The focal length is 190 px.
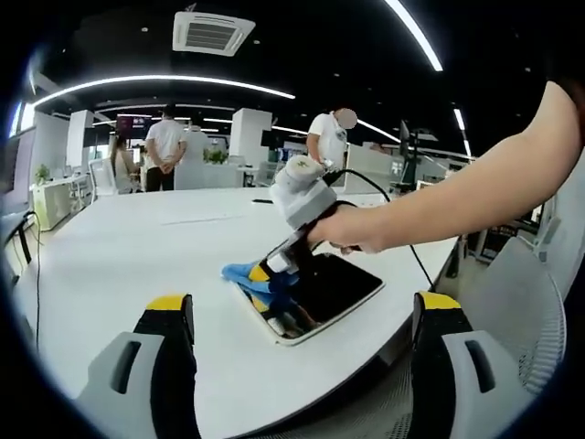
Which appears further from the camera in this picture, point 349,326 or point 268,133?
point 268,133

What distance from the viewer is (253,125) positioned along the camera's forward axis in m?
5.970

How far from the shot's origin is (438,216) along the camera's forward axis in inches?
6.36

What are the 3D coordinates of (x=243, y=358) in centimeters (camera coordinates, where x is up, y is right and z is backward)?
(-15.8, -6.2, -16.6)

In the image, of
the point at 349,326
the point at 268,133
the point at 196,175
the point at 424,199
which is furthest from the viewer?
the point at 268,133

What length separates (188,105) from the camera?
15.456 feet

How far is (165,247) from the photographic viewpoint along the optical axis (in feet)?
1.196

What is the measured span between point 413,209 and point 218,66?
14.993 ft

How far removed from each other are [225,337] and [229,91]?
5912mm

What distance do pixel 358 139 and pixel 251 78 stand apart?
3.587 m

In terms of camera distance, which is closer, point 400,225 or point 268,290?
point 400,225

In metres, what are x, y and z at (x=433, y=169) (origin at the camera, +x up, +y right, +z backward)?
(1.444, 4.214, -4.931)

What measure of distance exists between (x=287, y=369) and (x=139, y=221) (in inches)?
24.12

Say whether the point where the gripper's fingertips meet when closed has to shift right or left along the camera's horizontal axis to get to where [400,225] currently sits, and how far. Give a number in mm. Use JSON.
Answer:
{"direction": "right", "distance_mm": 107}

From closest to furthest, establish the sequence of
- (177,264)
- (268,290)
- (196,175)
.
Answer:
(268,290)
(177,264)
(196,175)

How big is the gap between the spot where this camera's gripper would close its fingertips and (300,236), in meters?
0.111

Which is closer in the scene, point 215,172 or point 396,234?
point 396,234

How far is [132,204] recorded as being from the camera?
0.629m

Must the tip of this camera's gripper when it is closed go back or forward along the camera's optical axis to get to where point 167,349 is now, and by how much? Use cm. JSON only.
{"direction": "back", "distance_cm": 7.4}

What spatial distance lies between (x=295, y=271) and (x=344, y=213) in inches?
4.34

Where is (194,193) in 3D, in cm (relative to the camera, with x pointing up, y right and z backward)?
(12.1, -57.9, -94.9)

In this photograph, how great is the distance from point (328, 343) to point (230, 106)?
22.417ft

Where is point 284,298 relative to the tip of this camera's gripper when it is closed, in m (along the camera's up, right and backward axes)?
(-0.076, -0.020, -0.152)

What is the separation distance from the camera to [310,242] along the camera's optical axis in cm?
23.6

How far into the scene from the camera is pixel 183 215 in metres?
0.590

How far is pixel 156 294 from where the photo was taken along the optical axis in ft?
0.727

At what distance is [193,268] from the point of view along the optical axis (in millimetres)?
316
